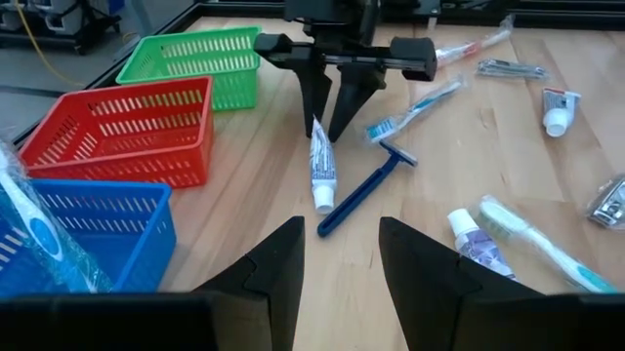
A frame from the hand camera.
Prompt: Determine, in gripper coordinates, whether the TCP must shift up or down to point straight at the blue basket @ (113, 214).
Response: Down.

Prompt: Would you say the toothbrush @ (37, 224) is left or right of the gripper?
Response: Left.

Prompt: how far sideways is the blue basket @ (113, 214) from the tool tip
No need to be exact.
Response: Left: 17 centimeters.

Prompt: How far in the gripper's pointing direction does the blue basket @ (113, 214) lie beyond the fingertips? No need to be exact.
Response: 13 centimeters.

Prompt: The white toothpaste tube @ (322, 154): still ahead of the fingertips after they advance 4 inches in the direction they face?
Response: Yes.

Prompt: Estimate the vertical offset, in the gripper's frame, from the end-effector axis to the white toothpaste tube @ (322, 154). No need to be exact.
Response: Down: 2 centimeters.

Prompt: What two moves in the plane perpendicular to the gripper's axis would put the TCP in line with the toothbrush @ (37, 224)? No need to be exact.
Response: Left: 20 centimeters, down: 5 centimeters.

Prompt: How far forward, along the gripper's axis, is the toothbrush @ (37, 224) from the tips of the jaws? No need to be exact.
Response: 10 centimeters.

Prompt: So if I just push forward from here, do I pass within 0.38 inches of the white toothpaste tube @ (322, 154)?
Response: No.

